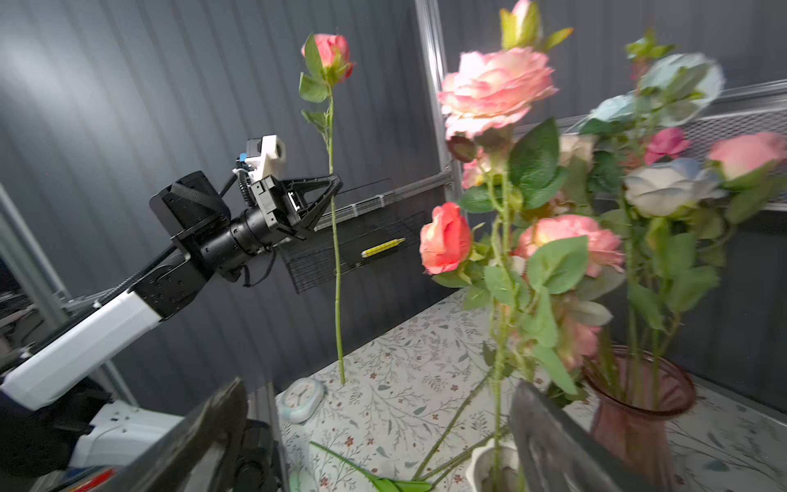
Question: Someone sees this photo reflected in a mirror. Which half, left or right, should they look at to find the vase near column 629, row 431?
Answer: Left

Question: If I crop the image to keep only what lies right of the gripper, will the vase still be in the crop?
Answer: Yes

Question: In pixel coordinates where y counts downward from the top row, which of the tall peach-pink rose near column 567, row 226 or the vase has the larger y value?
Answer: The vase

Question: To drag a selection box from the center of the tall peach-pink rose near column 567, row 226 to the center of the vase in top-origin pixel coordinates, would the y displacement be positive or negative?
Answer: Positive

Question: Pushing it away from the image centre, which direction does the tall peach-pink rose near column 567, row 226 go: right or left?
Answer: Right

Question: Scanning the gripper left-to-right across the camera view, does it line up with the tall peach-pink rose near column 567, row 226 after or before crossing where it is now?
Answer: After

